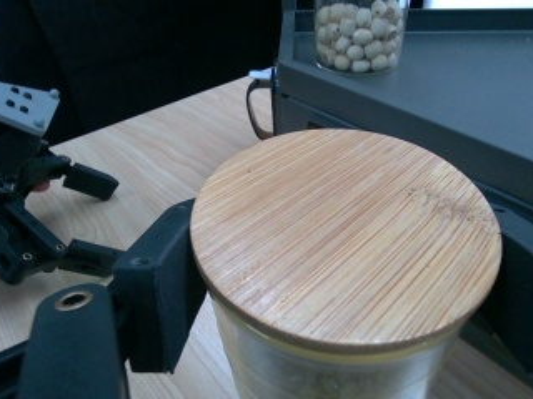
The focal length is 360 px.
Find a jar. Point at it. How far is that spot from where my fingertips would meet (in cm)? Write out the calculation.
Where the fingertips would meet: pixel (329, 220), depth ≈ 11.2 cm
Jar: pixel (358, 25), depth ≈ 20.6 cm
Ahead = object depth − fingertip depth = 20.6 − 11.2 = 9.4 cm
Right of the fingertips ≈ 2.4 cm
Down from the fingertips ≈ -10.6 cm
Distance = √(ahead² + right² + down²) = √(9.4² + 2.4² + (-10.6)²) = 14.4 cm
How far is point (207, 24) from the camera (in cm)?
109.7
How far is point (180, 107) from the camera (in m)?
0.434
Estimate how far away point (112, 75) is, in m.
0.993
